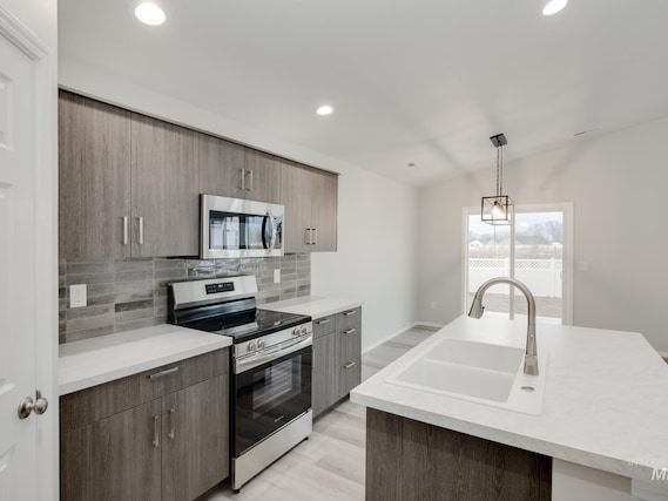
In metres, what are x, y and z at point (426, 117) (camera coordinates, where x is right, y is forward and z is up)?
(0.84, 3.26, 1.20)

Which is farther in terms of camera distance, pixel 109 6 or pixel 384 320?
pixel 384 320

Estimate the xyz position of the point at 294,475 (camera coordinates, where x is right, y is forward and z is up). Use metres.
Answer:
(-0.25, 2.30, -1.44)

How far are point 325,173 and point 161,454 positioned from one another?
2.51m

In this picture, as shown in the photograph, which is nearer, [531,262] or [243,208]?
[243,208]

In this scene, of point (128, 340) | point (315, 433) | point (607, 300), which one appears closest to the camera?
point (128, 340)

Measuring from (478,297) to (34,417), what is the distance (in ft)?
5.38

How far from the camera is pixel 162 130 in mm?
2054

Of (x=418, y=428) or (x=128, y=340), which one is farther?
(x=128, y=340)

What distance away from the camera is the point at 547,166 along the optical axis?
5265 millimetres

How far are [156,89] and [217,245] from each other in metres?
0.99

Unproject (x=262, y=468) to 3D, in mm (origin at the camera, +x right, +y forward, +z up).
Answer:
(-448, 2272, -1371)

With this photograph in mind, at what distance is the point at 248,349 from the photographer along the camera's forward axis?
7.03ft

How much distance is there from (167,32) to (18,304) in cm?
137

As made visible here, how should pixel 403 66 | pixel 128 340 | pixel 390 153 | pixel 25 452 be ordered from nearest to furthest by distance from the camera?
pixel 25 452
pixel 128 340
pixel 403 66
pixel 390 153

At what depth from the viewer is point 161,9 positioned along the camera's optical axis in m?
1.60

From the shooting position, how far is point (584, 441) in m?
0.98

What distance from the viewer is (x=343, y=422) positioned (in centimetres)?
298

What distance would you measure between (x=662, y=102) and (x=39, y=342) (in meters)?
5.80

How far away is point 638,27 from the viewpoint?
7.91 feet

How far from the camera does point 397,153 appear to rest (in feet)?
13.7

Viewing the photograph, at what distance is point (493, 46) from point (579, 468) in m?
2.32

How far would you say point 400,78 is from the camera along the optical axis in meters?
2.48
